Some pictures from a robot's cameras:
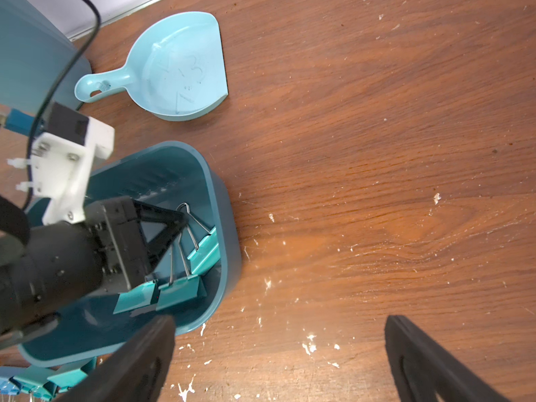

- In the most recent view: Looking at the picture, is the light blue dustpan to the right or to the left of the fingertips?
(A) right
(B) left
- (B) left
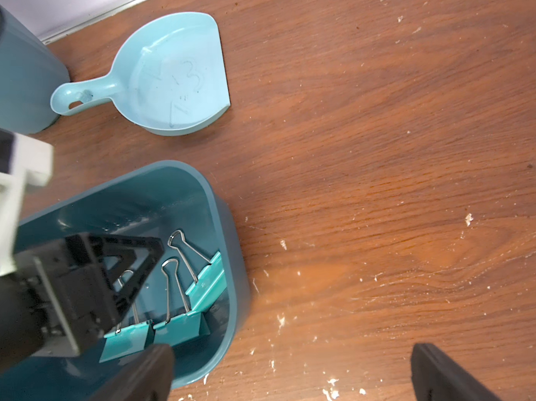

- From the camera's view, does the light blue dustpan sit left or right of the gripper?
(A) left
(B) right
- (A) left
